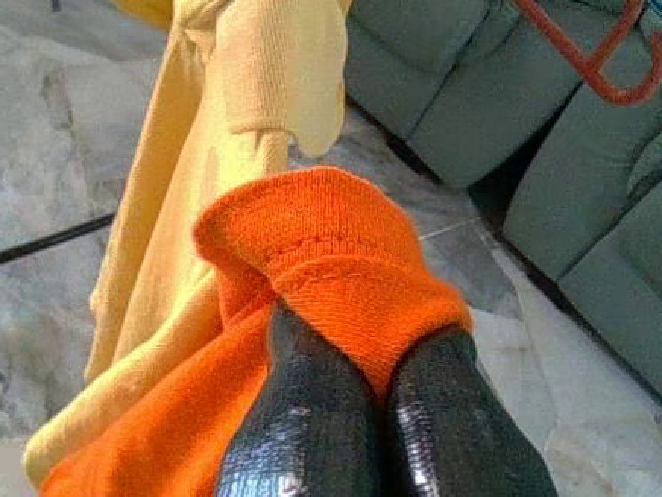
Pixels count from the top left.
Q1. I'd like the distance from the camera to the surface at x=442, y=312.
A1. Roughly 0.075 m

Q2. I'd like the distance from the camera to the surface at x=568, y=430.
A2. Roughly 1.104 m

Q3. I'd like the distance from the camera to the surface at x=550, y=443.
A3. Roughly 1.070 m

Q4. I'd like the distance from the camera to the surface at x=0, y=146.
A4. Roughly 1.025 m

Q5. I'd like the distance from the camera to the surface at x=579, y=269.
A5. Roughly 1.191 m

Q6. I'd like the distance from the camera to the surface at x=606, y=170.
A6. Roughly 1.093 m

